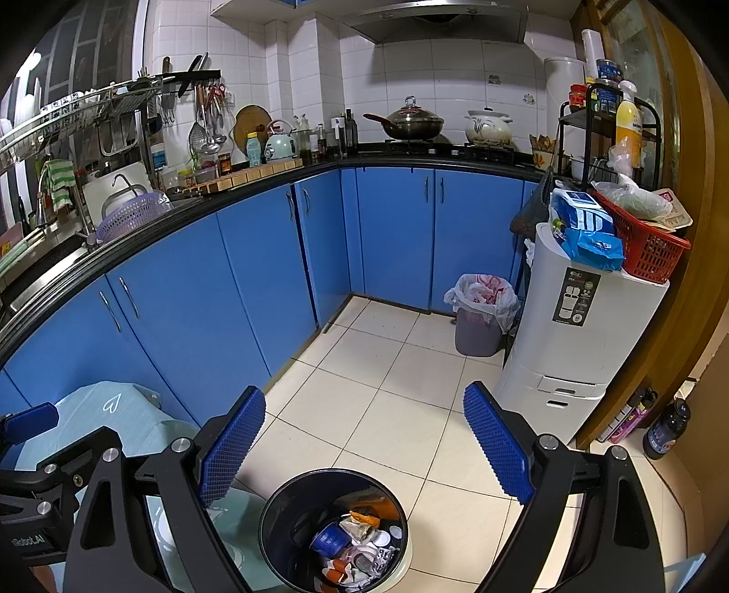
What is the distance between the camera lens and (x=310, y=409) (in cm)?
100.9

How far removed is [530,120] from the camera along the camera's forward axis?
3.472 ft

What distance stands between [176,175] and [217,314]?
0.676 meters

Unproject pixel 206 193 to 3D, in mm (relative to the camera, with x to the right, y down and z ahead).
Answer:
(-493, -367, 723)

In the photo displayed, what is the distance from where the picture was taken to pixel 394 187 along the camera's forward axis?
1.136 meters

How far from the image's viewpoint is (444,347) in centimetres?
124.4

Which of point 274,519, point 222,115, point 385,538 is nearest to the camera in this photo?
point 274,519

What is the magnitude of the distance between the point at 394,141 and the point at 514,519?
167.1 centimetres

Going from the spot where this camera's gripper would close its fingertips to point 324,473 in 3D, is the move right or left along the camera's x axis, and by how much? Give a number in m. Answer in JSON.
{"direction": "left", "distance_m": 0.063}

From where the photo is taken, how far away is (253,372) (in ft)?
3.227

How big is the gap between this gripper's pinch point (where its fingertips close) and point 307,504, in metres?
0.446

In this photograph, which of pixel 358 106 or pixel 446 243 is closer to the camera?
pixel 446 243

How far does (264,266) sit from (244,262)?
9.8cm

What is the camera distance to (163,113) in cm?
73.9

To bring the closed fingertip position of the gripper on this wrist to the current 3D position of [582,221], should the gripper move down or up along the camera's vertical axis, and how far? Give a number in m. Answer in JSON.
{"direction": "up", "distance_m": 0.203}

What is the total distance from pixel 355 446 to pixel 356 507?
0.389 m

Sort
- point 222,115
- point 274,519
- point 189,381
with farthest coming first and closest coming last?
point 222,115 > point 189,381 > point 274,519

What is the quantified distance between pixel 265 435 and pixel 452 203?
3.828 ft

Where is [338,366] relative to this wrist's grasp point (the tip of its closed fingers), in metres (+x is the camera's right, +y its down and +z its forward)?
(-0.111, 0.204, 1.061)

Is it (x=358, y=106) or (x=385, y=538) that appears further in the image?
(x=358, y=106)

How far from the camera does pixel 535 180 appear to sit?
85.5 cm

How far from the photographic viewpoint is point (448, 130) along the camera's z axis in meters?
1.308

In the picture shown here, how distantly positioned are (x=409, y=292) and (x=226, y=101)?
139.7 centimetres

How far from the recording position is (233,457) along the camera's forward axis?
0.077 metres

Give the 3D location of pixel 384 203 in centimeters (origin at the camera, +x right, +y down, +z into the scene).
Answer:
(9.2, -48.1, 120.0)

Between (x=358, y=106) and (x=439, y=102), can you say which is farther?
(x=358, y=106)

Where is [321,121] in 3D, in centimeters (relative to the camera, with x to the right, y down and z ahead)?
(-24.1, -107.1, 132.1)
